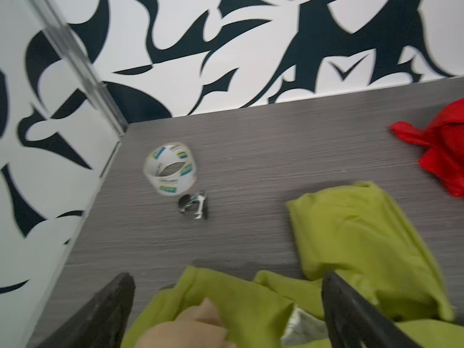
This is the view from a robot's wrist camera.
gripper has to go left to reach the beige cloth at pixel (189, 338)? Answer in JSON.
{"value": true}
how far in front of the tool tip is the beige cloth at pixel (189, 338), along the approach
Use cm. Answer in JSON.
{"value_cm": 3.0}
